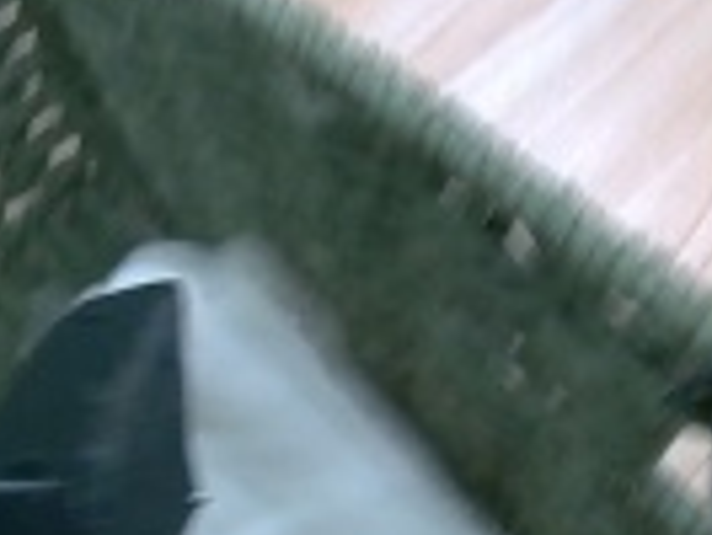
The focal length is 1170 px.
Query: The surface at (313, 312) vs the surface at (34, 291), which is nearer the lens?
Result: the surface at (313, 312)
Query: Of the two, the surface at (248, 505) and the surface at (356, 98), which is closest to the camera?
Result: the surface at (356, 98)
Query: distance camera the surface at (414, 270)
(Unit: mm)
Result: 167mm
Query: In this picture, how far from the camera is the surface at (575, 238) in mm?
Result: 128mm
